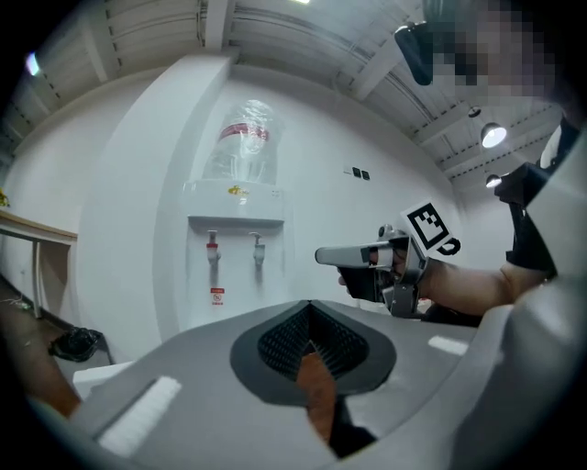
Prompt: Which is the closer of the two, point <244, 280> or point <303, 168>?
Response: point <244, 280>

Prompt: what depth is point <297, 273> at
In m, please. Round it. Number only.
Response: 0.85

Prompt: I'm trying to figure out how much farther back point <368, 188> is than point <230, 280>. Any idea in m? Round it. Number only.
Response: 0.91

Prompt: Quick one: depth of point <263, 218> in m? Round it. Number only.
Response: 0.35

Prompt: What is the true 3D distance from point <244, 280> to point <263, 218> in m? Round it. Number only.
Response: 0.17

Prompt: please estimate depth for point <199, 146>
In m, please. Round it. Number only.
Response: 0.73

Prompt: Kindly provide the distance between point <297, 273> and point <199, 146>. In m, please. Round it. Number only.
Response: 1.07

